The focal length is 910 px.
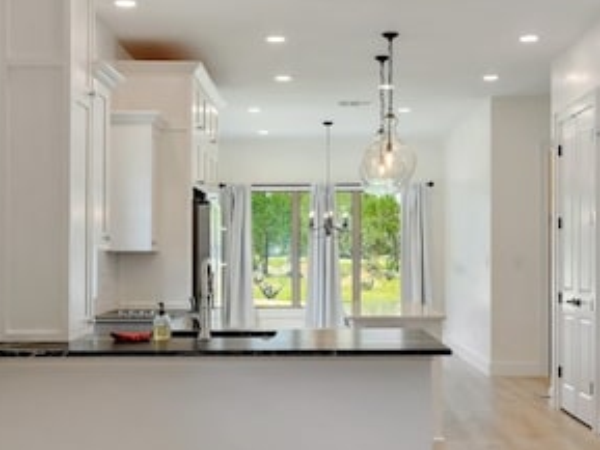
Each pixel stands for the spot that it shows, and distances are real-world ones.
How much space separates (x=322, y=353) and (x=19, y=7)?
213cm

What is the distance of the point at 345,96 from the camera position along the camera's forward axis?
29.9 feet

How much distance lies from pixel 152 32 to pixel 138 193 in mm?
1172

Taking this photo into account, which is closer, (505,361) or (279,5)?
(279,5)

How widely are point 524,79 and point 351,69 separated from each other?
5.45 ft

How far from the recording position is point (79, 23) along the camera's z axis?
14.7ft

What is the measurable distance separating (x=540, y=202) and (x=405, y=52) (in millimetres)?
2775

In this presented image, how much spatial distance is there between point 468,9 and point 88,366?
343 cm

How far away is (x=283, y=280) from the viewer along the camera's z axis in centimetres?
1212

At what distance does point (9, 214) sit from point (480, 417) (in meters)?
4.09

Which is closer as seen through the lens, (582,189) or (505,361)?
(582,189)

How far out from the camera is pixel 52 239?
4.25 meters

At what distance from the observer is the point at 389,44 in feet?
22.6

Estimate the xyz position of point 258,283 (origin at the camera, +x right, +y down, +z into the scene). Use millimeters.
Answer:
(-549, 776, 12126)

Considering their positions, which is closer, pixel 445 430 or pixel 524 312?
pixel 445 430

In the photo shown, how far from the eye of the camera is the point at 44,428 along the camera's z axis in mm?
4139

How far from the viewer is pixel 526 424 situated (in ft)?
21.8

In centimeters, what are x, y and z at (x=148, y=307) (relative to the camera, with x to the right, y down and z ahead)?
(-109, 60, 656)

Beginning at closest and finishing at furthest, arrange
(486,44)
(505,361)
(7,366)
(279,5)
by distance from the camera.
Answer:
(7,366) < (279,5) < (486,44) < (505,361)

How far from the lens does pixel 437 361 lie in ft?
18.1

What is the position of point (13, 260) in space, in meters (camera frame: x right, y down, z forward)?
(-1.32, 0.17, 4.25)

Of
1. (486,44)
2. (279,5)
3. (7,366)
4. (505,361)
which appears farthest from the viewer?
(505,361)

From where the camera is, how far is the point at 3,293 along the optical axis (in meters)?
4.25
